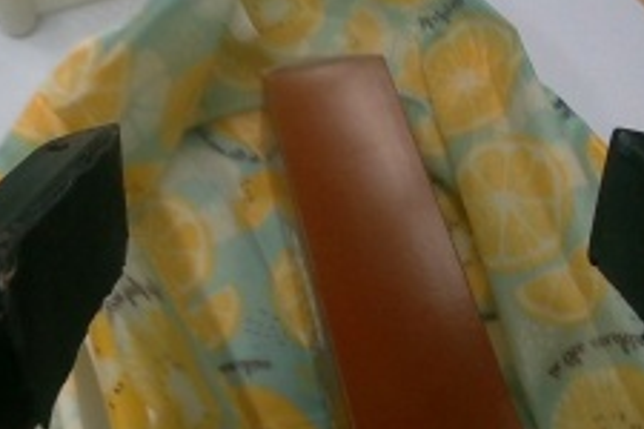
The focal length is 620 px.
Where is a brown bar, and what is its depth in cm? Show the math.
Location: (379, 264)
Edges: (320, 305), (457, 255)
Span in the image = √((457 - 320)² + (305 - 255)²) = 146 px
True span ≈ 4.8 cm
Depth = focal length · true span / span in the image = 620 · 4.8 / 146 = 20.4 cm
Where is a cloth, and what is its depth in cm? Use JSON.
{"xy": [508, 190], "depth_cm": 22.0}
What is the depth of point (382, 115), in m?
0.228
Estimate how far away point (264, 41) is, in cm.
27.9
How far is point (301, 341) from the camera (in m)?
0.238
